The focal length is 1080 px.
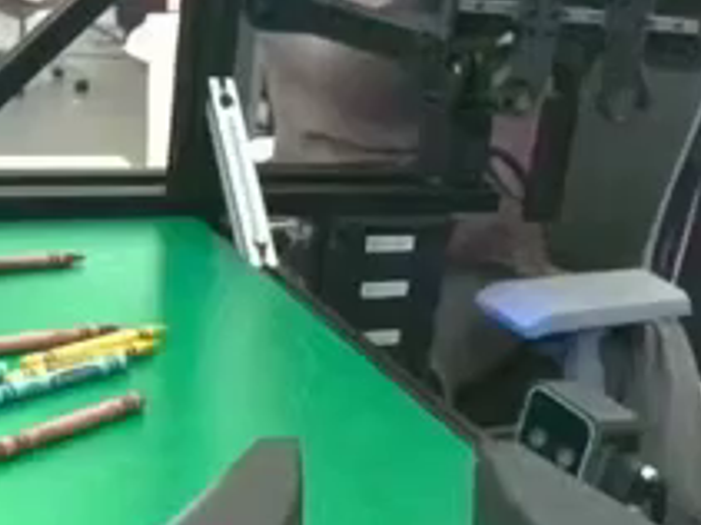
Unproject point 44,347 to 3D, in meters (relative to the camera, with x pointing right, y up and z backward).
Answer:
(-0.160, -0.044, -0.554)

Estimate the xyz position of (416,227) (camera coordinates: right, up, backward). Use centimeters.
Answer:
(5.5, 2.9, -91.8)

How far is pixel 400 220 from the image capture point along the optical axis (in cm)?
90.7

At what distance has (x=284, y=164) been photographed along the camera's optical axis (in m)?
0.918

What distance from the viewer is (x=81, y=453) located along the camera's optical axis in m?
0.459

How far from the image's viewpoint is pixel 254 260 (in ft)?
2.365

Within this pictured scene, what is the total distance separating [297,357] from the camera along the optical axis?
582 millimetres

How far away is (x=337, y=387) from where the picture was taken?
557mm

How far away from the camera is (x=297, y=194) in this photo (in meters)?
0.863

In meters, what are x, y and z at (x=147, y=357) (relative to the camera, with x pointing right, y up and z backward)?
(-0.106, -0.050, -0.556)

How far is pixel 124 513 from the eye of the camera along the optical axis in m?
0.419

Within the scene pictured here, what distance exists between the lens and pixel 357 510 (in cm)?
44.7
